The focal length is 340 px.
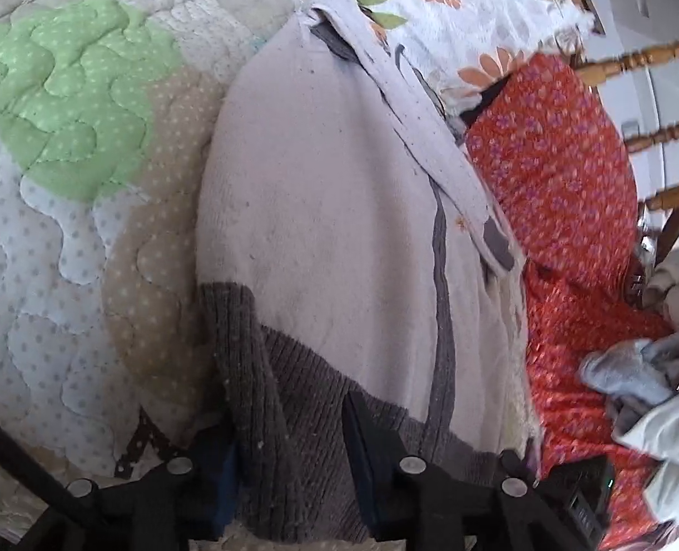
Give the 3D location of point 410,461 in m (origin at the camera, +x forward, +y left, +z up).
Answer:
(0.076, -0.019, -0.046)

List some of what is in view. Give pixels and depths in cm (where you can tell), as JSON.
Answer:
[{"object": "quilted bedspread", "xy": [25, 215], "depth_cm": 6.1}, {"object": "bunched grey hem", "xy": [287, 421]}, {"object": "small pale pink sweater", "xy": [336, 215], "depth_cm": 17.2}]

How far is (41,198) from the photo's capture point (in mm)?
65

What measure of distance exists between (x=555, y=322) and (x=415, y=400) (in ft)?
2.548

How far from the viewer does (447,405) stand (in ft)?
0.695

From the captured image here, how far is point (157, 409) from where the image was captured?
87mm

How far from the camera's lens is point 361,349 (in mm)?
159

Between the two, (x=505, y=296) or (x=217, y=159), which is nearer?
(x=217, y=159)

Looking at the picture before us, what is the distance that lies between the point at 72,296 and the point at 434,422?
0.654ft

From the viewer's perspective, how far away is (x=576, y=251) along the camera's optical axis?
760mm

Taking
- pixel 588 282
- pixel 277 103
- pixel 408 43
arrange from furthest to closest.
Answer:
pixel 588 282
pixel 408 43
pixel 277 103

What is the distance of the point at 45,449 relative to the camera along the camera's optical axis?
56 mm

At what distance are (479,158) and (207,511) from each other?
77.1 cm

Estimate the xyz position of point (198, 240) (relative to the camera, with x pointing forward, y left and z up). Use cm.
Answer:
(10.1, 4.4, 1.2)

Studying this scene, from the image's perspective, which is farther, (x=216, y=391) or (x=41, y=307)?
(x=216, y=391)

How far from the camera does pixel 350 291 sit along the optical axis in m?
0.163

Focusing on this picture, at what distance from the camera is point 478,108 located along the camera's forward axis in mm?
585

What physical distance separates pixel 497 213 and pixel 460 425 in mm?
538
